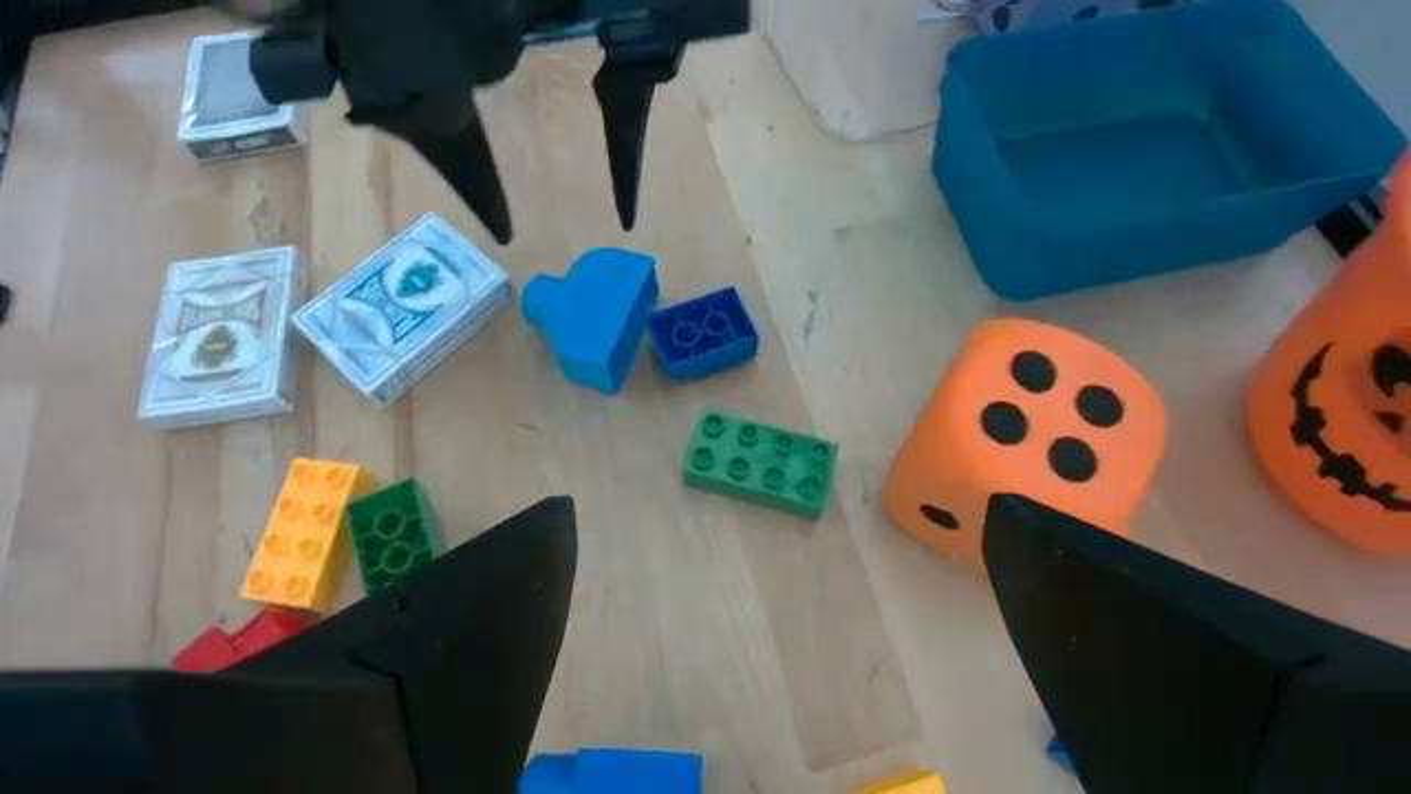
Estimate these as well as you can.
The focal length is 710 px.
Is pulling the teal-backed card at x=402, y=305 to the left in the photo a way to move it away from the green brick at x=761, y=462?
Yes
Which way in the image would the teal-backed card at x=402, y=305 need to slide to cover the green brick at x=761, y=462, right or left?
Right
